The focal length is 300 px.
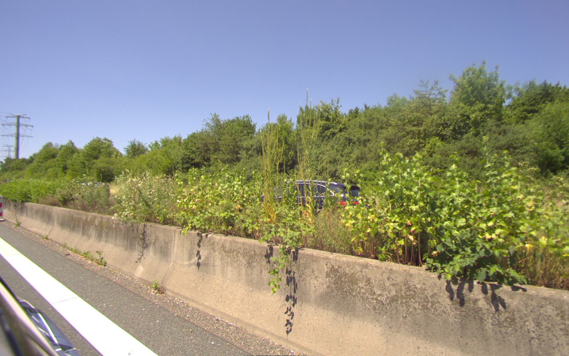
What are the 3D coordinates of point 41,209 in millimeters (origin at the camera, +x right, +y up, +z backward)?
(-7055, -917, -8742)

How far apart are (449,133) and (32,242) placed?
26.9 meters

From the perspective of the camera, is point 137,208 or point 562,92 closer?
point 137,208

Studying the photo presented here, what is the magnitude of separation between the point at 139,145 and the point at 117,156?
6146 millimetres

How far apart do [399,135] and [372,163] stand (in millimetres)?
3569

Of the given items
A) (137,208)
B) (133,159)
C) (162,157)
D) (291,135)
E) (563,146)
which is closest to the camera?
(137,208)

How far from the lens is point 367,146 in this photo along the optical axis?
28.6m

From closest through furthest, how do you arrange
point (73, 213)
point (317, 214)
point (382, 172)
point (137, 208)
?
point (317, 214) < point (137, 208) < point (73, 213) < point (382, 172)

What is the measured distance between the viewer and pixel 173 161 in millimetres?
49033

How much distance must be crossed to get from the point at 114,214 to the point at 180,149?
46.6 metres

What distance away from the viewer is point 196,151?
44526mm

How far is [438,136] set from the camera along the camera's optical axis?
85.1 feet

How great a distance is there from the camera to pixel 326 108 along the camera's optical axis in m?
3.50

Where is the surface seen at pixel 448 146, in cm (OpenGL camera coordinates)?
(1295, 223, -2277)

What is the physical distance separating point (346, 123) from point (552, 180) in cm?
1962

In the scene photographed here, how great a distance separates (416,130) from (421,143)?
136 centimetres

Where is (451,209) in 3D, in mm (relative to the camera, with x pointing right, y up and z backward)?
(1188, -216, -2047)

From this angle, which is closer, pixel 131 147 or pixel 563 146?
pixel 563 146

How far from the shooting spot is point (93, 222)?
602cm

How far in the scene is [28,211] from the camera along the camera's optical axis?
32.2 feet

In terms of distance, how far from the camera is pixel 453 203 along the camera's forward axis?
7.64 ft

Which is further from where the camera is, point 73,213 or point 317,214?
point 73,213

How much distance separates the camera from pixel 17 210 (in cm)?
1104
